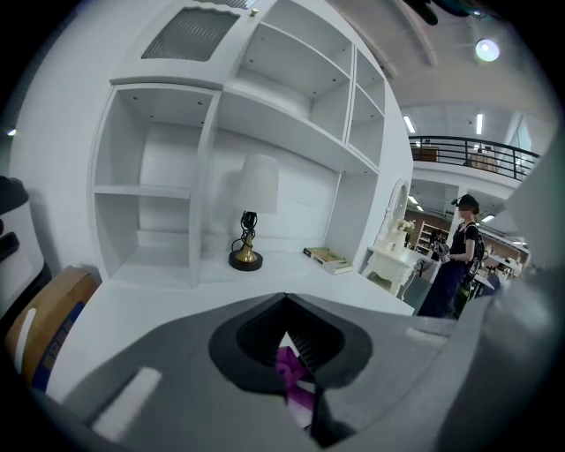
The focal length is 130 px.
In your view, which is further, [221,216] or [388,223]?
[388,223]

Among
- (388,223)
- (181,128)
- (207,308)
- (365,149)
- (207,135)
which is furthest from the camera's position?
(388,223)

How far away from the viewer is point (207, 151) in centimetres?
27.4

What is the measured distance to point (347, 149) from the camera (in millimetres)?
407

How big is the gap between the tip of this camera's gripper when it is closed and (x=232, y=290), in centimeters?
31.7

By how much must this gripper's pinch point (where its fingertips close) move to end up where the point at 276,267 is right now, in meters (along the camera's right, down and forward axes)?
(-0.039, 0.105, 0.409)

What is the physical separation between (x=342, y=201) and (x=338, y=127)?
0.415 meters

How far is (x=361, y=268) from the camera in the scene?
1300 millimetres

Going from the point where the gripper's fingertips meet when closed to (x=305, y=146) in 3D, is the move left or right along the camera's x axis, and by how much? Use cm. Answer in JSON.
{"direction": "right", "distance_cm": 7.3}

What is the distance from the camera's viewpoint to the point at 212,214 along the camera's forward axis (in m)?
0.497

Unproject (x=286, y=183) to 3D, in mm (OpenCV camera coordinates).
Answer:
(9, -209, 610)

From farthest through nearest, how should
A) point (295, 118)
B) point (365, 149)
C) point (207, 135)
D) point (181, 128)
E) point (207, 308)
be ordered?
point (365, 149) → point (181, 128) → point (295, 118) → point (207, 308) → point (207, 135)

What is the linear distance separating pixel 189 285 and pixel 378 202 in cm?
141.5

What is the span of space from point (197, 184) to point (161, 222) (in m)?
0.332

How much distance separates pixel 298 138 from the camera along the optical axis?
41.4 cm

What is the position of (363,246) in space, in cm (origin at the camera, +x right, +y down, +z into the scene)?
(75.2, 18.4, 115.9)

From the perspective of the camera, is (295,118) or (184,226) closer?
(295,118)

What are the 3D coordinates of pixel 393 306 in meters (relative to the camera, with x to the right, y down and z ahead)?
(0.424, 0.310, 0.387)

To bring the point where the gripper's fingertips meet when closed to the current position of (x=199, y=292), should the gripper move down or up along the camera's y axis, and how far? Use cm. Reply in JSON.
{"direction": "down", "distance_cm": 12.3}

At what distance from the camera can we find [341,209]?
733 mm

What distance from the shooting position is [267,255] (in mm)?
595

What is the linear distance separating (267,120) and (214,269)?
0.494 meters

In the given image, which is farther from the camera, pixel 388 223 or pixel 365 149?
pixel 388 223

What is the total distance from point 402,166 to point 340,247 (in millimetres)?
1442

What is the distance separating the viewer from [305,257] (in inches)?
27.32

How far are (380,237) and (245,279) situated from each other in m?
1.421

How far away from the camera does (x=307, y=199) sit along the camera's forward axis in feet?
2.268
